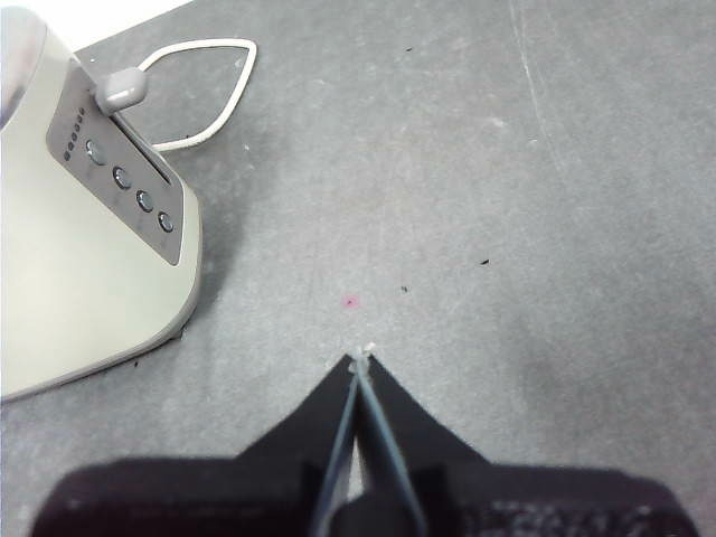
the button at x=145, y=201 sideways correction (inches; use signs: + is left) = +5.3
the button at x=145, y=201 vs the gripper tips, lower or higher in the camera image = higher
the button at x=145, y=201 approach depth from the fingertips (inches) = 7.4
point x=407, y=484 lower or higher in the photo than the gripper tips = lower
